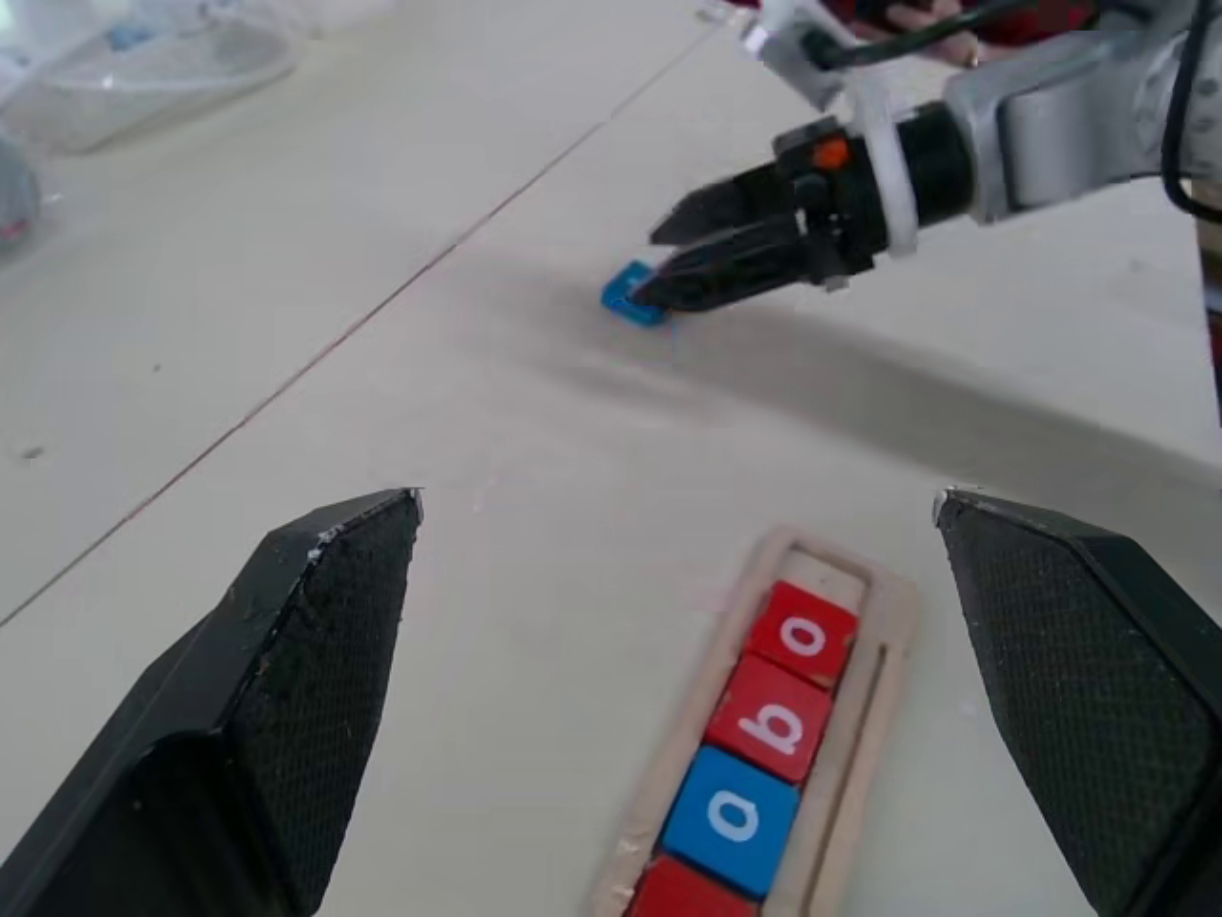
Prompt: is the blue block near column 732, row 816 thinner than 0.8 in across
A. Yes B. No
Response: B

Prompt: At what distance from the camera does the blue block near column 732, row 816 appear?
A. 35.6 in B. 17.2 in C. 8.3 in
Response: C

